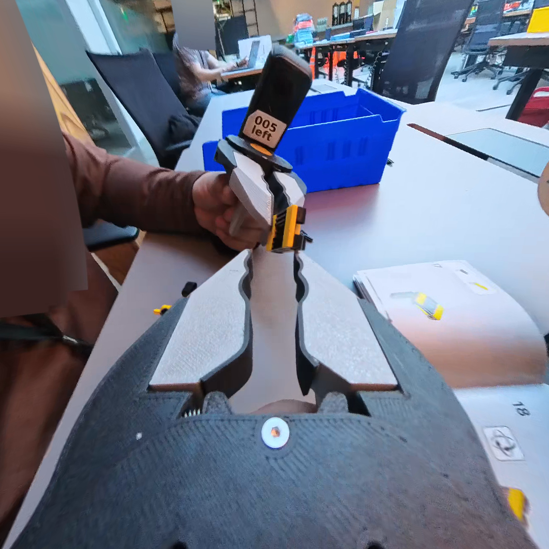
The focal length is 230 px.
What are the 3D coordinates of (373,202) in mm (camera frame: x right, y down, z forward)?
(149, -108, 349)

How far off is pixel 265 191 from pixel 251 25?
23.642 feet

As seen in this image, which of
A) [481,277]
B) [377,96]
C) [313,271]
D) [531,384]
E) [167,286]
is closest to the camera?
[313,271]

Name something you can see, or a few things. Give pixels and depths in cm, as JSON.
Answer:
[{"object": "grey table", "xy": [416, 208], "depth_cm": 32.3}, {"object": "booklet", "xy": [445, 312], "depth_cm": 17.4}, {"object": "blue bin", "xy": [326, 142], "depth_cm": 33.0}]

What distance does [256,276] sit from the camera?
27.2cm

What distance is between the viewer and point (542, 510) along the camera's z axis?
118 mm

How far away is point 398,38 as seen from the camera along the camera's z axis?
47.65 inches

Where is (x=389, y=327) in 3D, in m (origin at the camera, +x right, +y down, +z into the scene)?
(0.041, 0.019, 0.082)

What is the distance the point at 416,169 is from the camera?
401 mm

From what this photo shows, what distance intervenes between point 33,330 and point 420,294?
0.365m

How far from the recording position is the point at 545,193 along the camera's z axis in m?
0.201

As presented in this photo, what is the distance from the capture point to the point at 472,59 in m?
4.053

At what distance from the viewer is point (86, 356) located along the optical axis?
270 millimetres

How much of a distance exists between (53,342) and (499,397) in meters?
0.399

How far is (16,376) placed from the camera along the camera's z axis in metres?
0.219

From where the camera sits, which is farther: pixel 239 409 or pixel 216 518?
pixel 239 409

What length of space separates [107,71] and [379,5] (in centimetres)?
613.1

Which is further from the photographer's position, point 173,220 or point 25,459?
point 173,220
